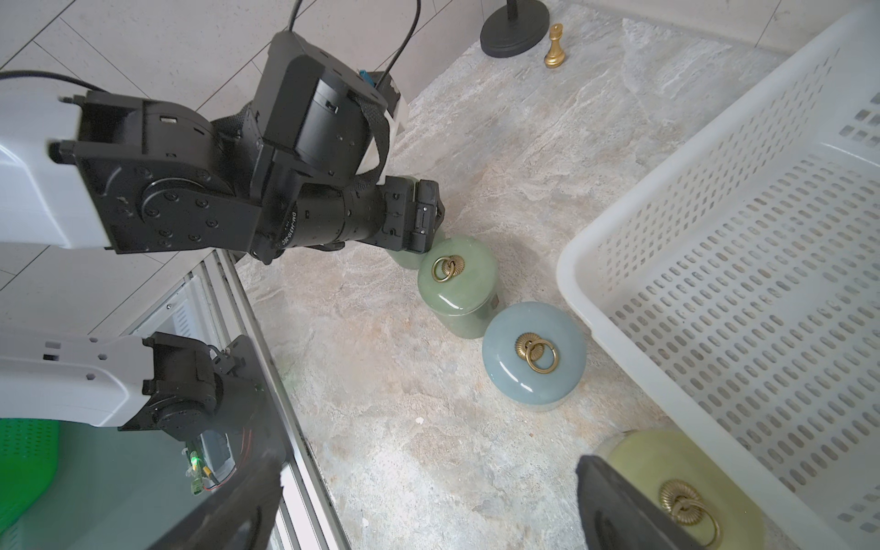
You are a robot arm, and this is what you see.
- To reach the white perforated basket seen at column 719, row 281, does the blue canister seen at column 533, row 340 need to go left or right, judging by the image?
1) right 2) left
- 1
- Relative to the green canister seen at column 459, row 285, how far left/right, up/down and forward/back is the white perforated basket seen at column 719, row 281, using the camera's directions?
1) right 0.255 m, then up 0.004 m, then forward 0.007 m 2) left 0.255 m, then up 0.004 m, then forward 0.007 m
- 1
